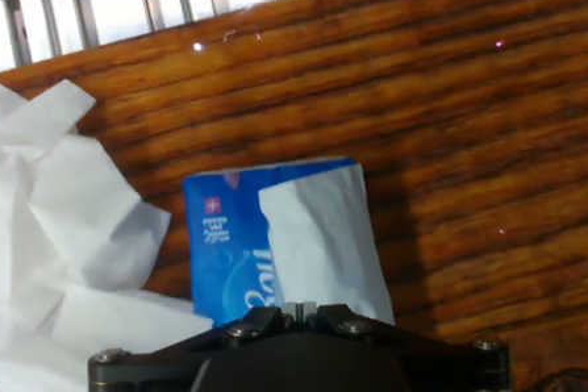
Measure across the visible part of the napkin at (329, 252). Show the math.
Actual size ≈ 5.4 cm
Endpoints: (276, 265), (374, 243)
Size in the image = √((374 − 276)² + (265 − 243)²) = 100 px
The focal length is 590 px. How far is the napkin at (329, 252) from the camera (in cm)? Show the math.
Depth = focal length × actual size ÷ size in the image = 590 × 5.4 ÷ 100 = 31.9 cm
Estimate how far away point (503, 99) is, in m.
0.372
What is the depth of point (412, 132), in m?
0.367
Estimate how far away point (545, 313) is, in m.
0.368
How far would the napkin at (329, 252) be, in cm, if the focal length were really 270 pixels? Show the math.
Depth = focal length × actual size ÷ size in the image = 270 × 5.4 ÷ 100 = 14.6 cm
